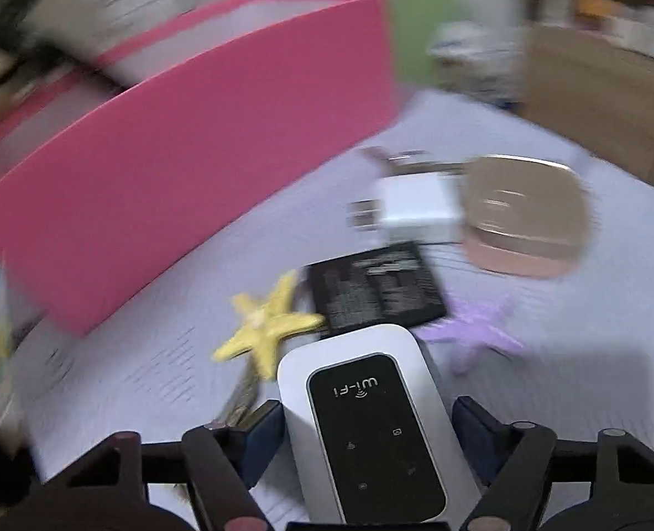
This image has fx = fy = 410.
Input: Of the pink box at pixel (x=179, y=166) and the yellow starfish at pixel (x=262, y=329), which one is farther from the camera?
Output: pink box
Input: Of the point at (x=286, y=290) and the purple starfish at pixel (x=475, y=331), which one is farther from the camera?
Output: point at (x=286, y=290)
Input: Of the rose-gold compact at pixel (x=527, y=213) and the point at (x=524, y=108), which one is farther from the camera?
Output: point at (x=524, y=108)
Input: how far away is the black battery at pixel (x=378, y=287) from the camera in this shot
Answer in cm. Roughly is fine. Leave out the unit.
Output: 19
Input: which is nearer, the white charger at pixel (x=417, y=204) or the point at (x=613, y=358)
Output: point at (x=613, y=358)
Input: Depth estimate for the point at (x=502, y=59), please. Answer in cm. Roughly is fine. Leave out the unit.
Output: 107
